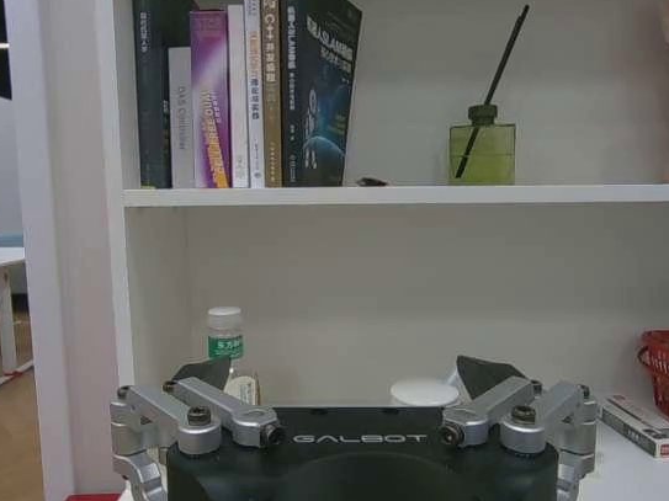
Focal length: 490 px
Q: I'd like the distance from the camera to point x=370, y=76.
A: Roughly 29.1 inches from the viewpoint.
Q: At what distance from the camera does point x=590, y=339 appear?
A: Depth: 31.5 inches.
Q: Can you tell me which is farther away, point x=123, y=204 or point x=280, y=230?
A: Point x=280, y=230 is farther.
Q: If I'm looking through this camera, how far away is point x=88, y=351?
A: Roughly 30.8 inches.
